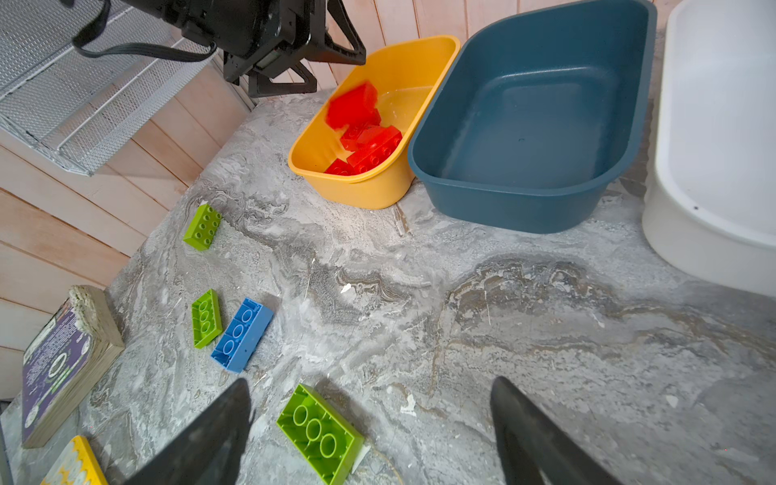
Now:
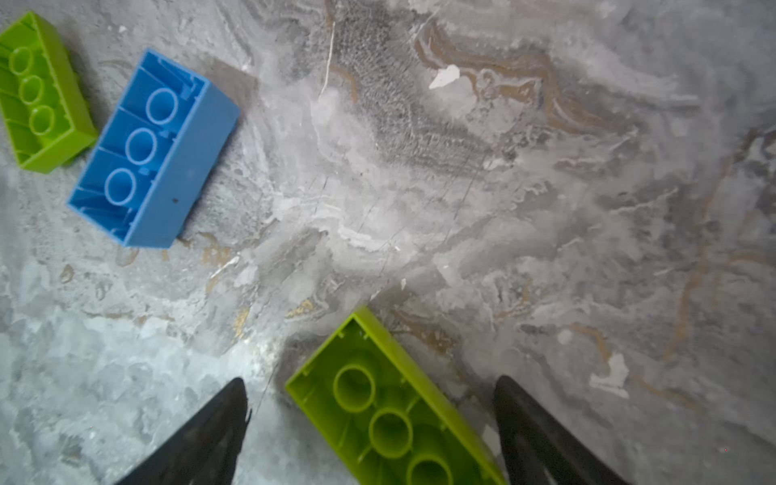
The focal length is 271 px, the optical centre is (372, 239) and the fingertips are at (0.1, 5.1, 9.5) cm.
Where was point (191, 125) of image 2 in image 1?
[255, 320]
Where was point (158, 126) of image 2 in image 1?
[244, 323]
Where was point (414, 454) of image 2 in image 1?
[322, 435]
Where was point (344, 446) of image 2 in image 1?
[296, 441]
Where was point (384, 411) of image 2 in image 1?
[311, 420]
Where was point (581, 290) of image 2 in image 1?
[394, 366]
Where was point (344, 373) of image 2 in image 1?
[297, 409]
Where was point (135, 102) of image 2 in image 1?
[238, 315]
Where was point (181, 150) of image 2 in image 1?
[250, 330]
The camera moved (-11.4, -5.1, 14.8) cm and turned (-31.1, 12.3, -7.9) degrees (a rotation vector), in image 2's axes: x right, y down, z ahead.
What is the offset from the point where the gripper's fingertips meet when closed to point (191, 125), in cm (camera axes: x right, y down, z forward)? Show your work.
Same point in image 1: (255, 320)
Lens distortion: small, but non-square pixels can throw off triangulation
Depth by eye ≈ 10.2 cm
Right of the camera ≈ -6.8 cm
Down from the camera ≈ -4.0 cm
Offset = (right, down, depth) − fingertips = (-6.8, -4.0, 10.2) − (0.1, 5.1, 9.5) = (-6.9, -9.1, 0.7) cm
Between the fingers? no
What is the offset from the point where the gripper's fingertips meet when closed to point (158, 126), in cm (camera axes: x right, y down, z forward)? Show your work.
Same point in image 1: (244, 323)
Lens distortion: small, but non-square pixels can throw off triangulation
Depth by eye ≈ 10.5 cm
Right of the camera ≈ -8.3 cm
Down from the camera ≈ -4.1 cm
Offset = (right, down, depth) − fingertips = (-8.3, -4.1, 10.5) − (0.1, 5.1, 9.5) = (-8.4, -9.2, 1.0) cm
Between the fingers? no
